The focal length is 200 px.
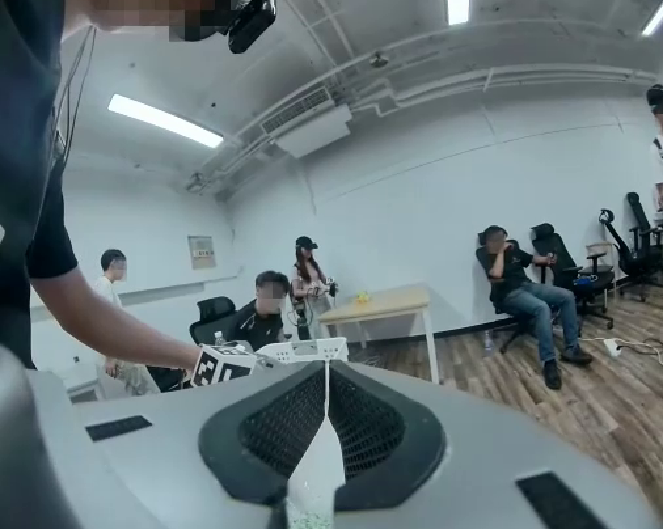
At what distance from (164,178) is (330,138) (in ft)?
8.54

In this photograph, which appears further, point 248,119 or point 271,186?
point 271,186

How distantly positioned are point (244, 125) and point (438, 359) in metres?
3.79

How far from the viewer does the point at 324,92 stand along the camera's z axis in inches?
66.92

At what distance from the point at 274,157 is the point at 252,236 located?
54.04 inches

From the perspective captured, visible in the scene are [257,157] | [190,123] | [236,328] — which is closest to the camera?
[236,328]

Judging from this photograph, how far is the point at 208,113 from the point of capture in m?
1.90

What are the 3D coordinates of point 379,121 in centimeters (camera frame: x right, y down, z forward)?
(66.5, -196.8, 235.8)

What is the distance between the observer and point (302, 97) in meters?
1.76

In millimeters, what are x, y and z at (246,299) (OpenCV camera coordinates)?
(-1543, 637, 3438)

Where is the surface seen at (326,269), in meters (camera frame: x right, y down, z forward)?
(-0.064, 0.065, 2.791)

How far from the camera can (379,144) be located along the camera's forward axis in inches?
94.06

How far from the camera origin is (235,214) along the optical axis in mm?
3439

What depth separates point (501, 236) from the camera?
154.6 centimetres

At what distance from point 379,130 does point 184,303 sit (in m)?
3.70

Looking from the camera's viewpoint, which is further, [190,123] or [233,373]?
[190,123]

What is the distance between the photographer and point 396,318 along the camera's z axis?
2.42m

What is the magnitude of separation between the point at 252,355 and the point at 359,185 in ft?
8.52

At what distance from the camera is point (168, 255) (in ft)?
7.82

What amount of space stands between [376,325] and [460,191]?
195.9 cm

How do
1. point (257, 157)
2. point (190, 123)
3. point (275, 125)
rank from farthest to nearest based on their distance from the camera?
point (257, 157), point (275, 125), point (190, 123)

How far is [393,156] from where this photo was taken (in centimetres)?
233.2

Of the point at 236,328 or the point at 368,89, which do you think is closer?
the point at 236,328
